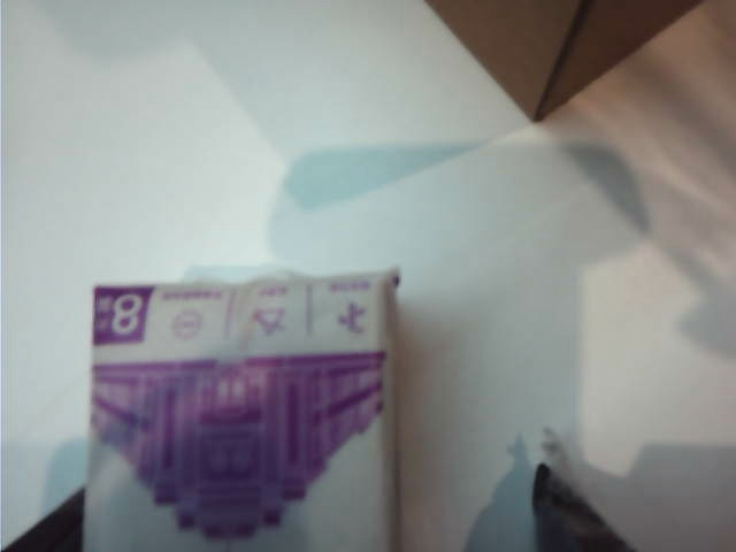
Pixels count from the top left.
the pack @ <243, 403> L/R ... Left
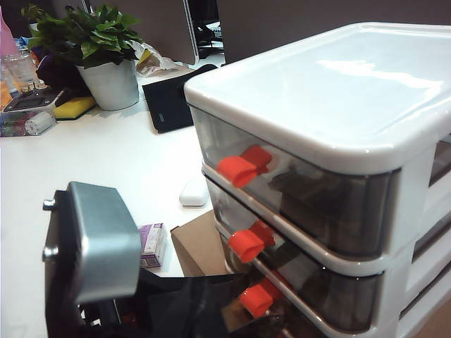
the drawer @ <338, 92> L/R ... Right
